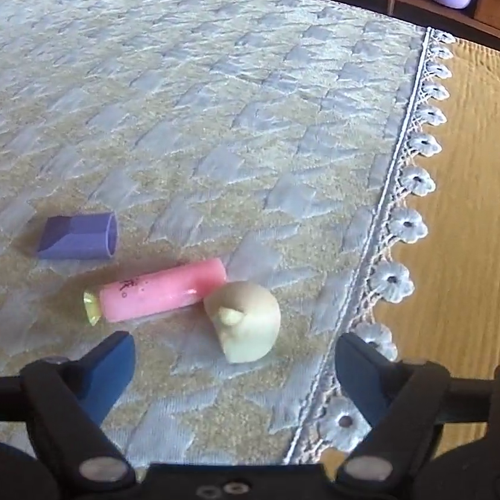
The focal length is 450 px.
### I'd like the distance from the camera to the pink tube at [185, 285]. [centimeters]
17.8 centimeters.

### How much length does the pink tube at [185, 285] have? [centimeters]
5.8 centimeters.

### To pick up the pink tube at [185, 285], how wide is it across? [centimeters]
1.6 centimeters.

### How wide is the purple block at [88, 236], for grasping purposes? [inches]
0.8 inches.

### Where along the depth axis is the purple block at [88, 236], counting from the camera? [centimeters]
19.1 centimeters.

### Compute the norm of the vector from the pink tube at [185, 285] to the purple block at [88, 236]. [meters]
0.051 meters.

